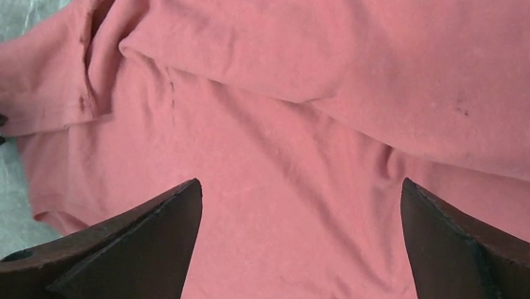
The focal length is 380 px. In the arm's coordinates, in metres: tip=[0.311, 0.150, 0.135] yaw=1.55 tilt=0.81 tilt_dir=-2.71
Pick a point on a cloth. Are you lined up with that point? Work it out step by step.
Cloth: at (301, 64)
Where the gripper would land if lowered straight down: (381, 142)
Offset right in the image ≈ -0.059 m
Offset up in the image ≈ 0.054 m
Image right, in the arm's axes = (cos(yaw), sin(yaw)) = (cos(1.55), sin(1.55)) = (0.021, 1.000)
Image up, in the arm's axes = (-sin(yaw), cos(yaw)) = (-1.000, 0.021)
Move = offset right × image right + offset up × image up = -0.059 × (0.021, 1.000) + 0.054 × (-1.000, 0.021) = (-0.055, -0.058) m
New position = tip + move = (0.311, 0.150) + (-0.055, -0.058) = (0.256, 0.092) m
Distance to move = √((-0.055)² + (-0.058)²) = 0.080 m
Lined up (within 0.02 m)? 0.080 ≥ 0.02, so no
